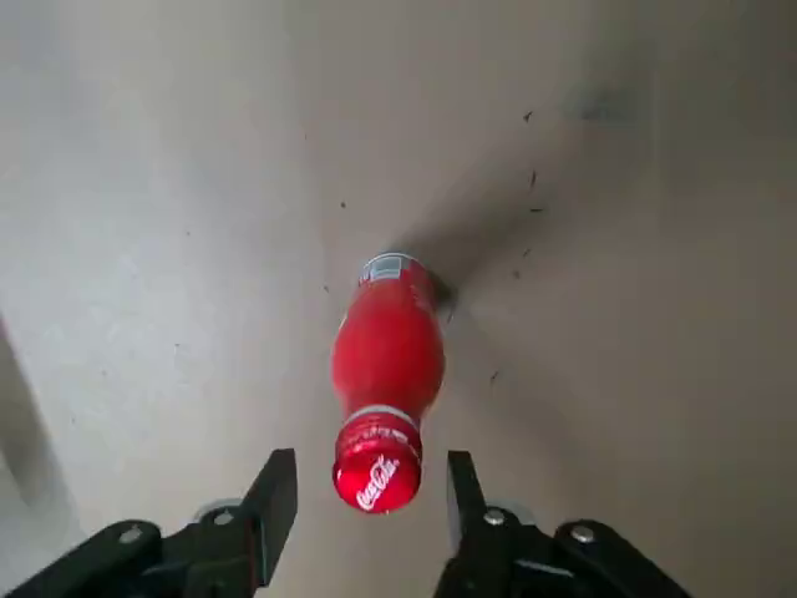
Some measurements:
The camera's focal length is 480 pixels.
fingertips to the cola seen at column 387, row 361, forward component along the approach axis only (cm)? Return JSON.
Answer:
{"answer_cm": 3.4}
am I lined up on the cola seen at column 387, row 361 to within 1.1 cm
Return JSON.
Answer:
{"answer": false}
